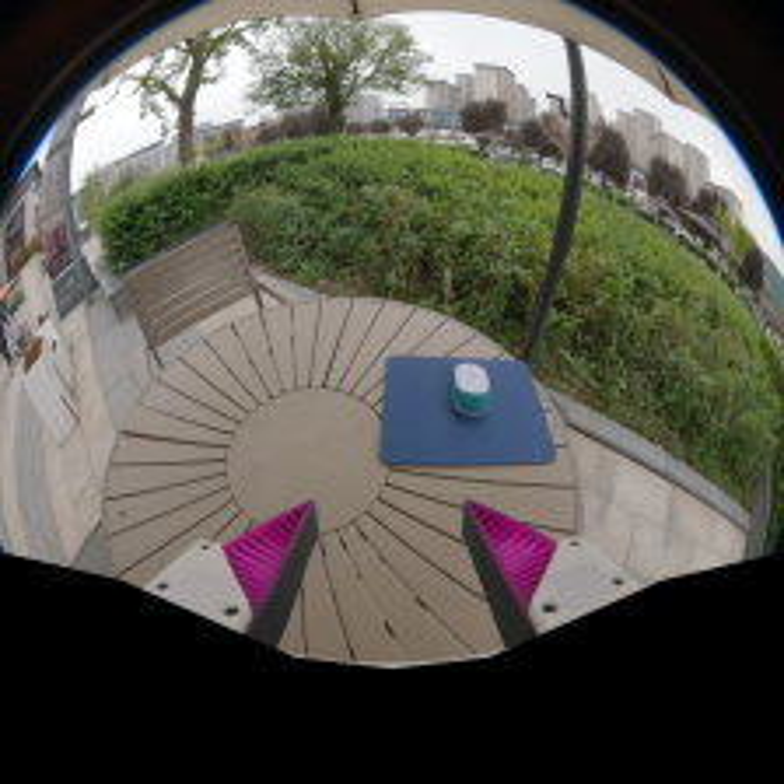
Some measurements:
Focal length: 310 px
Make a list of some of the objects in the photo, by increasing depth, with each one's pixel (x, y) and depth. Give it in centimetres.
1. blue placemat: [418, 421], 44.2 cm
2. brown slatted chair: [204, 274], 86.2 cm

